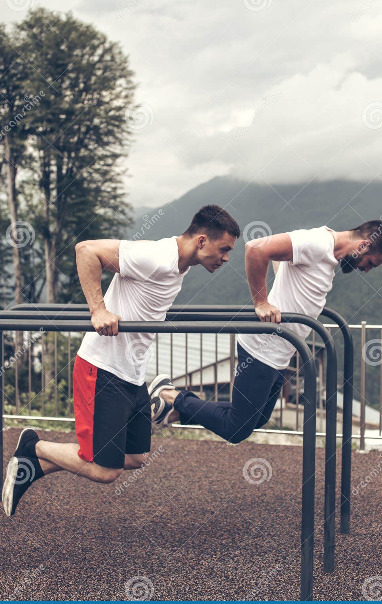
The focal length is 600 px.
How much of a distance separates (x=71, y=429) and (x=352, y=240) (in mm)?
3605

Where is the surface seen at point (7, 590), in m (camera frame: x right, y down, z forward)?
(-0.79, 1.25, 2.60)

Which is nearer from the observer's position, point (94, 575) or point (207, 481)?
point (94, 575)

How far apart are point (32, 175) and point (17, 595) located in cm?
2508

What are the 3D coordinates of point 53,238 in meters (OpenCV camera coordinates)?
(-5.93, -2.73, 26.03)

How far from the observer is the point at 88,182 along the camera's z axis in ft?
89.7

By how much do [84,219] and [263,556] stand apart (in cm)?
2487

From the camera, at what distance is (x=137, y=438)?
3004 mm

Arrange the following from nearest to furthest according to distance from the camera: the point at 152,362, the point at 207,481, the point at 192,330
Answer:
the point at 192,330
the point at 207,481
the point at 152,362

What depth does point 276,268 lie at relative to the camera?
10.9ft

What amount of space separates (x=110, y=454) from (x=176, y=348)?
2979cm

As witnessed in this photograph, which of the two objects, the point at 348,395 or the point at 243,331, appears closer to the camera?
the point at 243,331

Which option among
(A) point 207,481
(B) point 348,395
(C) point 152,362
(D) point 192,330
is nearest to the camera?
(D) point 192,330

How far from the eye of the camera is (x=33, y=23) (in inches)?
1085

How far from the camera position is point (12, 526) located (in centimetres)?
331

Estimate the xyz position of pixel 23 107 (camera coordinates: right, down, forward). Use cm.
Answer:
(-720, -837, 2603)

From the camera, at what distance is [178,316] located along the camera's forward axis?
326 centimetres

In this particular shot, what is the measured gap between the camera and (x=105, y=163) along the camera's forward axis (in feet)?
89.7

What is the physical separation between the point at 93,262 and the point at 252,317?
2.54ft

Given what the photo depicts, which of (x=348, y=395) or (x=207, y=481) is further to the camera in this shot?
(x=207, y=481)

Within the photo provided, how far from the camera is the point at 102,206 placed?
27325mm

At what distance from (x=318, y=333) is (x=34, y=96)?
83.8 feet

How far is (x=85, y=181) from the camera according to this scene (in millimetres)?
27258
